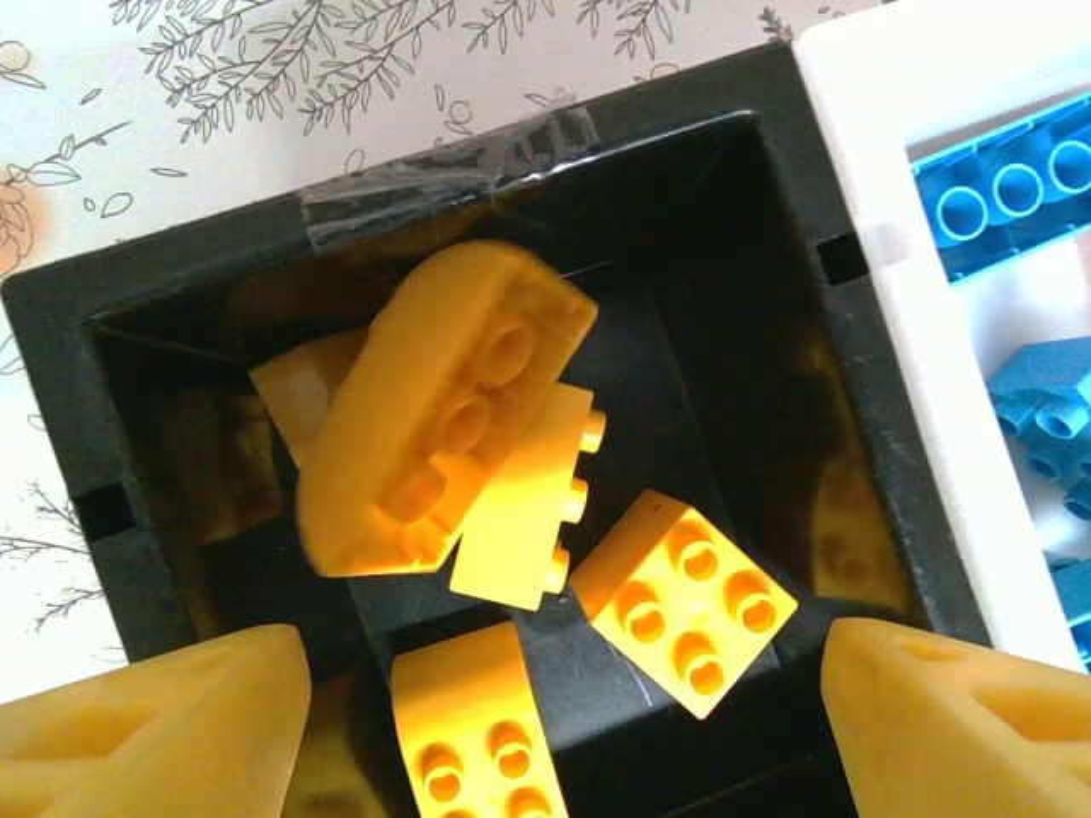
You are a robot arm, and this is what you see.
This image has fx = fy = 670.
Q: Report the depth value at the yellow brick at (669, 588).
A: 0.14 m
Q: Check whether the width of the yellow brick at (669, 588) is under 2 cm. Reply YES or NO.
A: NO
